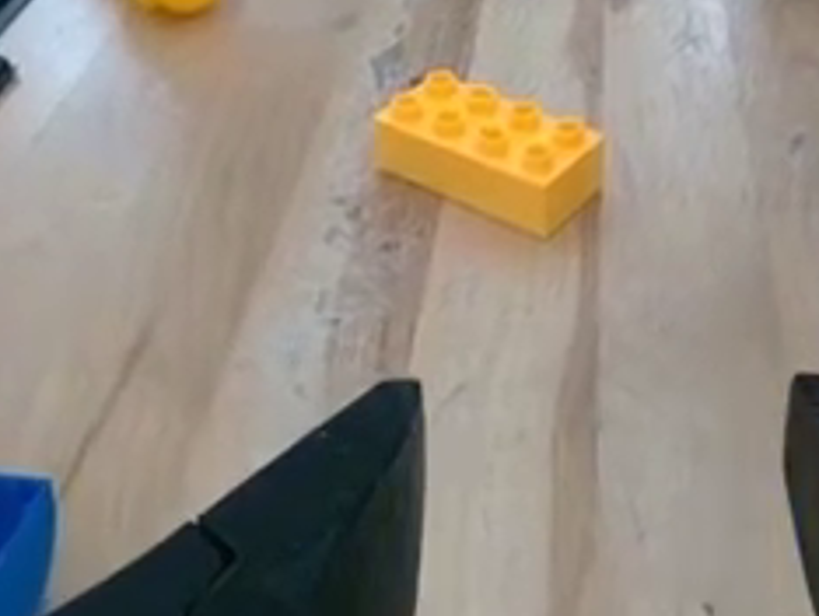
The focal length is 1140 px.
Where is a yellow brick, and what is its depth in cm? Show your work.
Pixel: (505, 155)
Edge pixels: (386, 106), (596, 194)
Span in pixels = √((596 - 386)² + (194 - 106)²) = 228 px
Physical span ≈ 6.8 cm
Depth = focal length × physical span / span in pixels = 1140 × 6.8 / 228 = 34.0 cm
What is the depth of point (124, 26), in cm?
43.6
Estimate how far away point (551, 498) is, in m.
0.251
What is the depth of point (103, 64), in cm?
41.1
